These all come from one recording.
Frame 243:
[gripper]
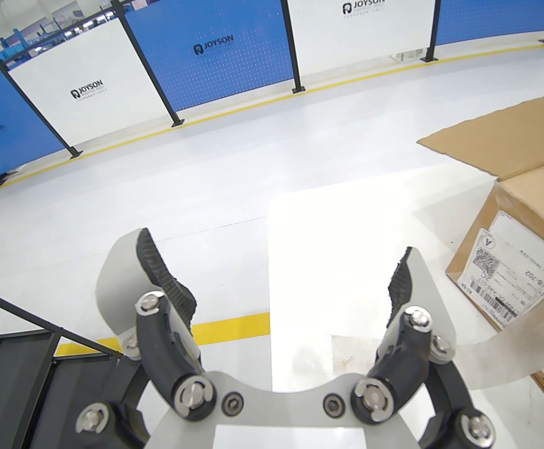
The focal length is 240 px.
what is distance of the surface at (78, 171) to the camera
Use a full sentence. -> Along the camera's viewing axis, the surface at (78, 171) is 2.56 m out.
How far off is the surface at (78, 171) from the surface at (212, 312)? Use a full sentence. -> The real-world distance between the surface at (212, 312) and the surface at (78, 171) is approximately 2.50 m.
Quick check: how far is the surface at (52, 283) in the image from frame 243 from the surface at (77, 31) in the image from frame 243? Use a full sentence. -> From the surface at (52, 283) in the image from frame 243 to the surface at (77, 31) in the image from frame 243 it is 2.41 m.
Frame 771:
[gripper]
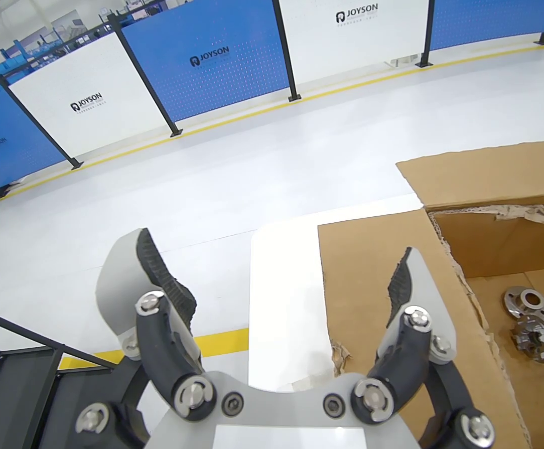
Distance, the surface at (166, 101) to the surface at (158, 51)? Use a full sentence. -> Taking depth into account, the surface at (166, 101) and the surface at (158, 51) are 0.46 m apart.
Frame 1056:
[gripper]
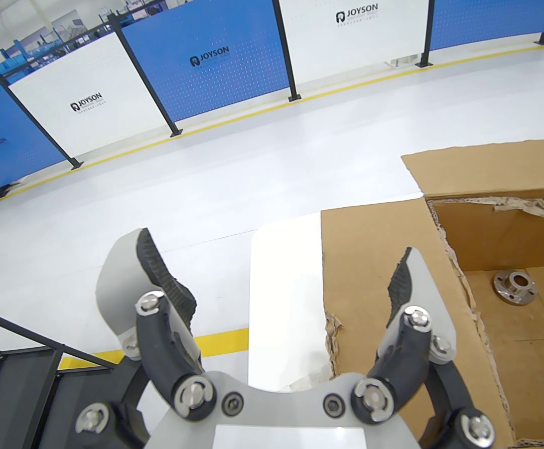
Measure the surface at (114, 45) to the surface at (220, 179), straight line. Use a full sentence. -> Between the surface at (114, 45) and the surface at (220, 179), the distance is 1.78 m.
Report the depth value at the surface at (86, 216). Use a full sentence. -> The surface at (86, 216) appears at a camera distance of 2.09 m.
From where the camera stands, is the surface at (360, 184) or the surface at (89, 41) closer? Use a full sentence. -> Between the surface at (360, 184) and the surface at (89, 41), the lens is nearest to the surface at (360, 184).
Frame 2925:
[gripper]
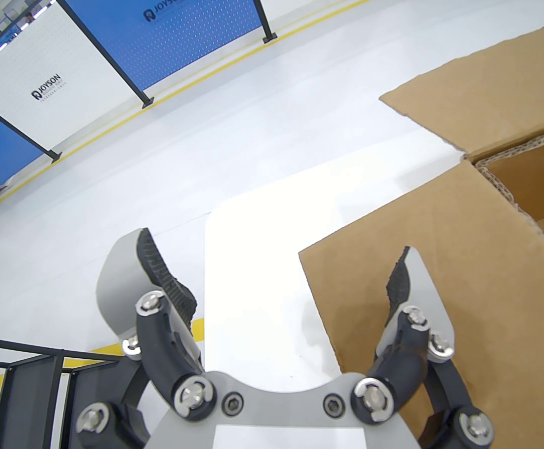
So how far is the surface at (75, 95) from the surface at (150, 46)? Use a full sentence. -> The distance separating the surface at (75, 95) and the surface at (150, 46) is roughly 0.98 m.
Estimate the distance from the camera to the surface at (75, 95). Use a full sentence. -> The estimated depth of the surface at (75, 95) from the camera is 2.49 m.
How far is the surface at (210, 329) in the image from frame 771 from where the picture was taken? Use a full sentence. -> In camera coordinates, the surface at (210, 329) in the image from frame 771 has a depth of 1.13 m.
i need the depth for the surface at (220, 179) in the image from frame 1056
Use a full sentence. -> From where the picture was taken, the surface at (220, 179) in the image from frame 1056 is about 1.95 m away.
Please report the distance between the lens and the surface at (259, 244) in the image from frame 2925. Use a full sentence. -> The distance between the lens and the surface at (259, 244) in the image from frame 2925 is 0.35 m.
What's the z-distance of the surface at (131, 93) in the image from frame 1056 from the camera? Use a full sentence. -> The z-distance from the camera to the surface at (131, 93) in the image from frame 1056 is 2.58 m.
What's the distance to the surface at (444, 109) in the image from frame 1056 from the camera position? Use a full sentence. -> The distance from the camera to the surface at (444, 109) in the image from frame 1056 comes out to 1.91 m.
